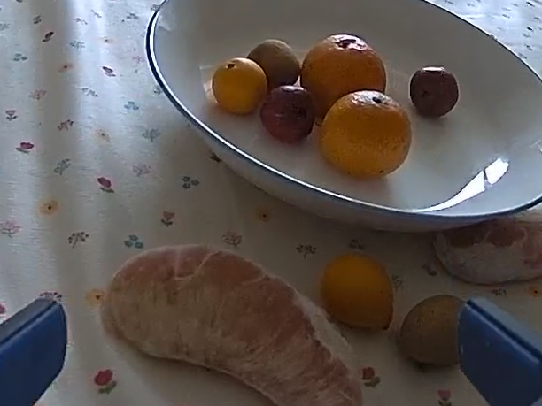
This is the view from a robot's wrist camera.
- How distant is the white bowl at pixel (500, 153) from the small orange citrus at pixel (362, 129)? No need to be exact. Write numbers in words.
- Nine centimetres.
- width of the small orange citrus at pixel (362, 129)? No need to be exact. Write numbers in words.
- Four centimetres.
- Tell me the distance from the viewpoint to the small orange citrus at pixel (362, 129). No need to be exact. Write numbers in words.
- Twenty-seven centimetres.
